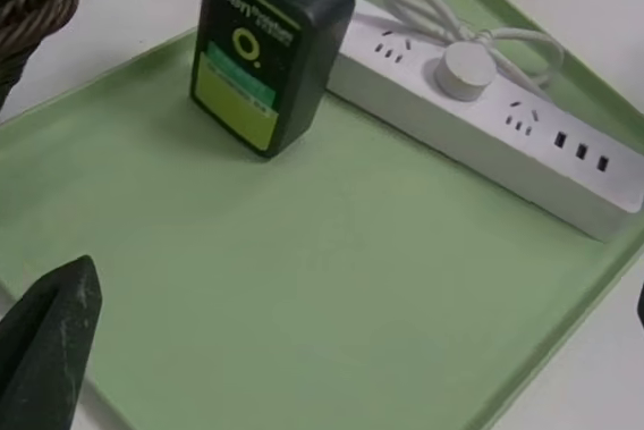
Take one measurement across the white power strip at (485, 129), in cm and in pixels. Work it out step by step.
Actual span ≈ 5.5 cm
Edges: (466, 164), (512, 82)
Span in the image = √((512 - 466)² + (164 - 82)²) = 94 px
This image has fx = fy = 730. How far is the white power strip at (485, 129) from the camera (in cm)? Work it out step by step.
Distance from the camera = focal length · actual span / span in the image = 730 · 5.5 / 94 = 42.7 cm
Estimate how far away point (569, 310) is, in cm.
40.1
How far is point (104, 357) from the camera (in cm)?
32.5
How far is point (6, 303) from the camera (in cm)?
32.9
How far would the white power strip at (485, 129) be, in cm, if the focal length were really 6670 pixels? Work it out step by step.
Distance from the camera = focal length · actual span / span in the image = 6670 · 5.5 / 94 = 390.3 cm
